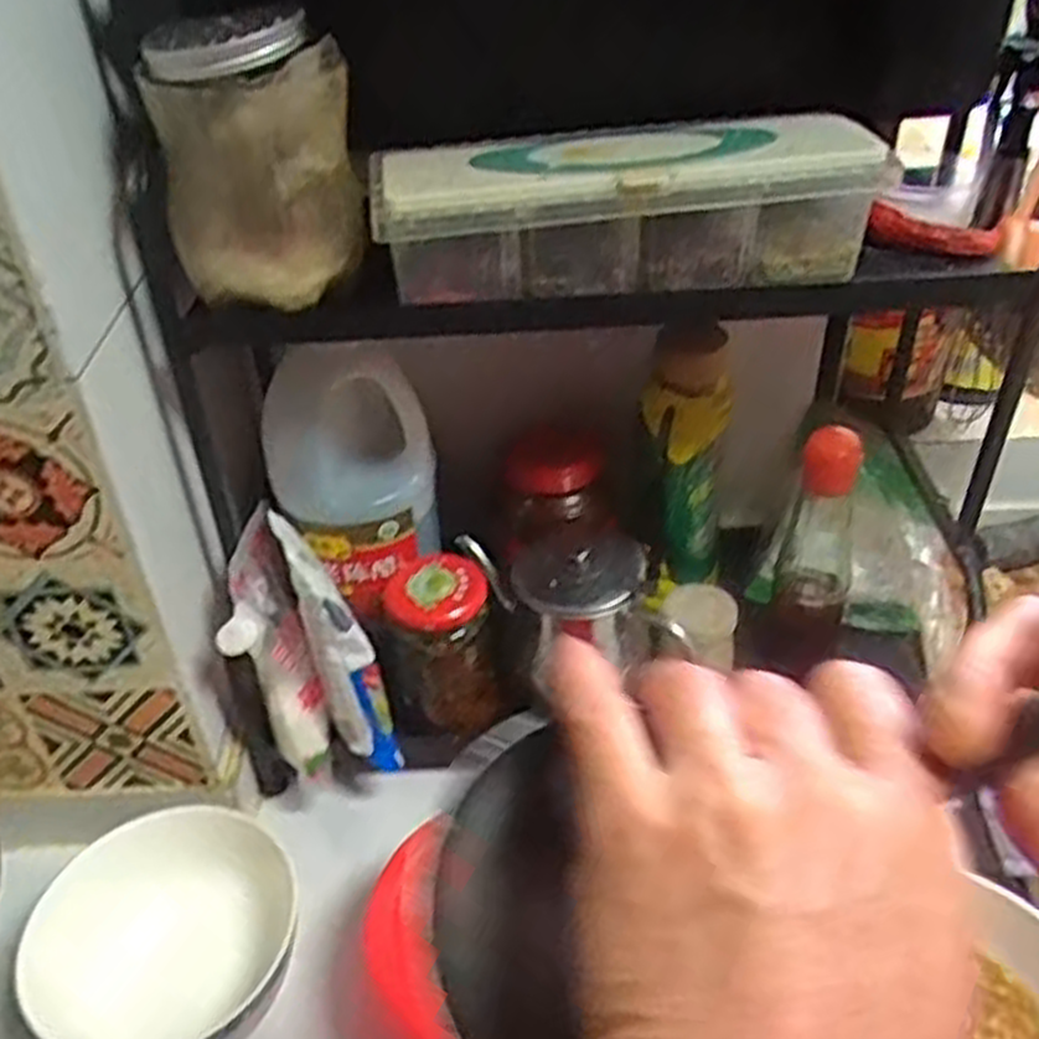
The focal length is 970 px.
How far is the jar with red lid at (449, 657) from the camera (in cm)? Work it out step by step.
Edge pixels: (437, 552), (460, 738)
Physical size ≈ 13.3 cm
Size in pixels = sqrt((460 - 437)^2 + (738 - 552)^2) = 187 px
Distance from the camera = focal length * physical size / size in pixels = 970 * 13.3 / 187 = 69.0 cm
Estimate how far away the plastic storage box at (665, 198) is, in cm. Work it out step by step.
Edge pixels: (368, 212), (892, 185)
Physical size ≈ 29.3 cm
Size in pixels = sqrt((892 - 368)^2 + (212 - 185)^2) = 525 px
Distance from the camera = focal length * physical size / size in pixels = 970 * 29.3 / 525 = 54.1 cm
